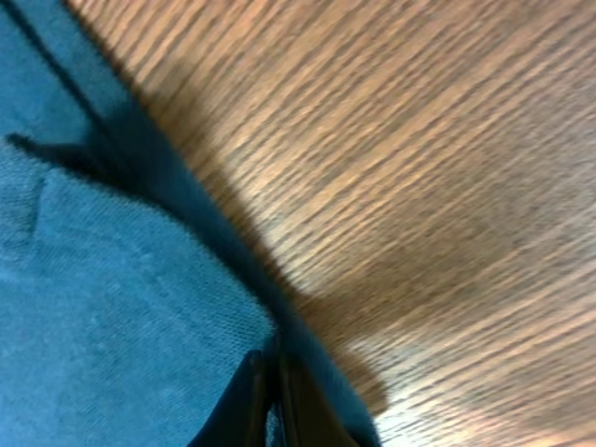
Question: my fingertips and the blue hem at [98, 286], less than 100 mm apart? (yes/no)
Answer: yes

